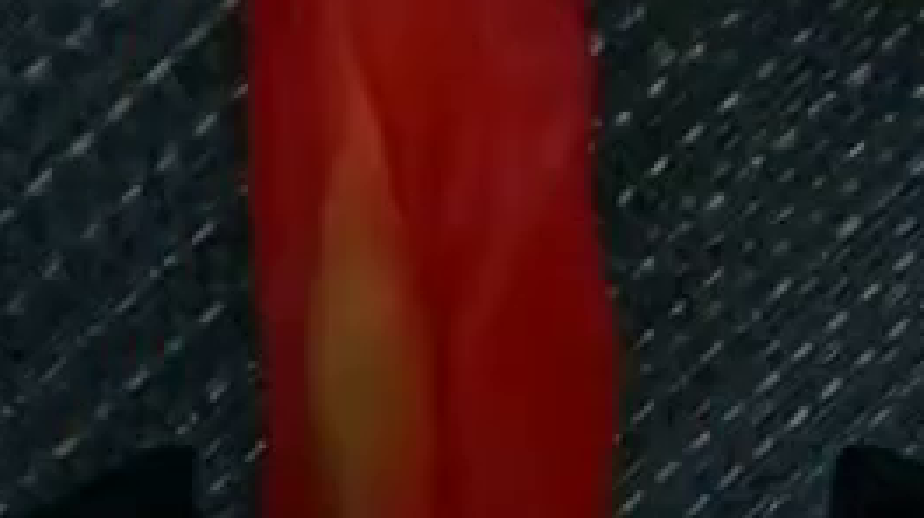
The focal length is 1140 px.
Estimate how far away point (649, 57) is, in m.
0.12
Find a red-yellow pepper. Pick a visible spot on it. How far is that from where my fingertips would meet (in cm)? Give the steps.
Where the fingertips would meet: at (529, 502), depth ≈ 11.0 cm
Red-yellow pepper: at (428, 246), depth ≈ 9.6 cm
Forward = object depth - fingertip depth = 9.6 - 11.0 = -1.4 cm
Right of the fingertips ≈ -1.0 cm
Down from the fingertips ≈ -2.4 cm
Distance = √(forward² + right² + down²) = √((-1.4)² + (-1.0)² + (-2.4)²) = 3.0 cm
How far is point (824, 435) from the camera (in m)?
0.14
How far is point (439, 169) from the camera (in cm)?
9.6
